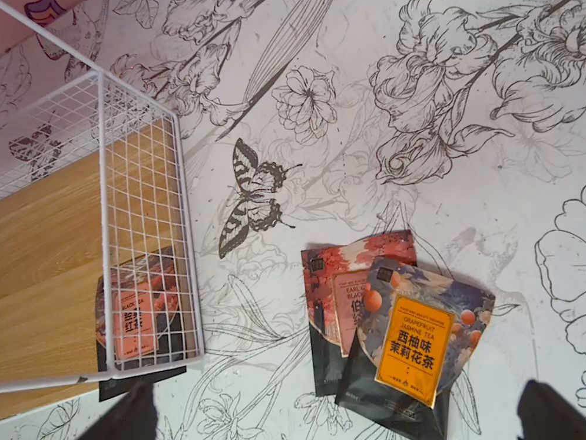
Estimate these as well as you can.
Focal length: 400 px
Operator: In the picture, is moving to the orange-label tea bag at (420, 324) from the centre a move towards or away from the right edge?
Robot: towards
Operator: Pushing the orange-label tea bag at (420, 324) rightward: does that bring it nearer the image centre?
Robot: no
